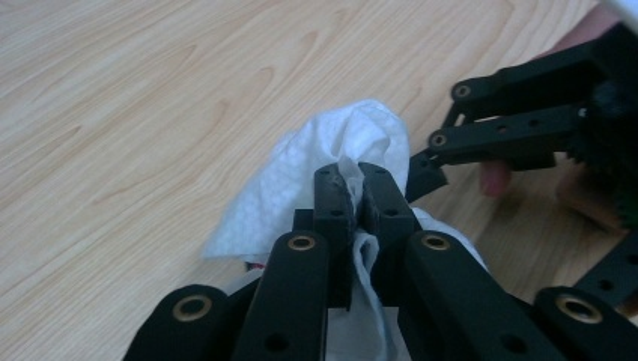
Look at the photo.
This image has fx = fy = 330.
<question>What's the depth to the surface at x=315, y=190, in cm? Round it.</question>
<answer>Its depth is about 9 centimeters.</answer>
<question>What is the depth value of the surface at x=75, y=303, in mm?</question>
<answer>Close to 155 millimeters.</answer>
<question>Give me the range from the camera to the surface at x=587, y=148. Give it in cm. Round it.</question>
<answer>11 centimeters.</answer>
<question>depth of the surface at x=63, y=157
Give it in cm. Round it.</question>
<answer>Maybe 20 centimeters.</answer>
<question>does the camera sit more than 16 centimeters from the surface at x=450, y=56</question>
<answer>yes</answer>
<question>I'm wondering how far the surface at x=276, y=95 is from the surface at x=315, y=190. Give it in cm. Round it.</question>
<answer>Approximately 14 centimeters.</answer>
